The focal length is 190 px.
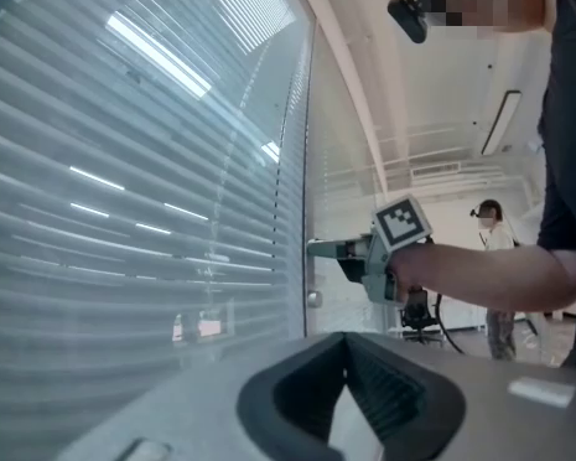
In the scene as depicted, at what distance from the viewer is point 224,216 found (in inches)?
9.41

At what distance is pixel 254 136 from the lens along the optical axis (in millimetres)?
298

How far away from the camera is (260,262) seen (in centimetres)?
27.4

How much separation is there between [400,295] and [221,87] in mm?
410

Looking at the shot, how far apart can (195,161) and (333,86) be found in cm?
83.2

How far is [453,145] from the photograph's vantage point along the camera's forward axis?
2.133 m

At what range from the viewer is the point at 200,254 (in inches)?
8.09

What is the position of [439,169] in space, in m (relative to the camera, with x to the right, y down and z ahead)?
(2.352, -1.045, 2.308)

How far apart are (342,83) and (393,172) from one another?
2.741 metres

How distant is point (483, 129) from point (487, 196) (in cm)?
132.7

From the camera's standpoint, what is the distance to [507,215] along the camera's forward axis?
73.46 inches

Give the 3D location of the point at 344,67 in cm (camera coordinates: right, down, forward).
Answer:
(49.0, -171.1, 154.9)

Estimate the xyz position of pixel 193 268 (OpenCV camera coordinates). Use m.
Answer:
(-0.101, 0.039, 0.197)

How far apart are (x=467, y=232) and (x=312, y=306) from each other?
11.806ft

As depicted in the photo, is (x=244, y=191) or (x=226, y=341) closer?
(x=226, y=341)

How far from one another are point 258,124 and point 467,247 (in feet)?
11.852

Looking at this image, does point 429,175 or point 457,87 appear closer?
point 457,87

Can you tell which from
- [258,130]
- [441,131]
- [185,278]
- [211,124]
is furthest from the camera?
[441,131]

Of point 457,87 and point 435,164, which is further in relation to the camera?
point 435,164

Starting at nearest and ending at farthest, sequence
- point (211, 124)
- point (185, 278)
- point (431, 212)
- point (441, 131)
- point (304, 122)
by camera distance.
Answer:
point (185, 278) → point (211, 124) → point (304, 122) → point (441, 131) → point (431, 212)

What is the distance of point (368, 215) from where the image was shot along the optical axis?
3.281 ft

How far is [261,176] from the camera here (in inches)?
11.97

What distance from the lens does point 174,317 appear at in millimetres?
168
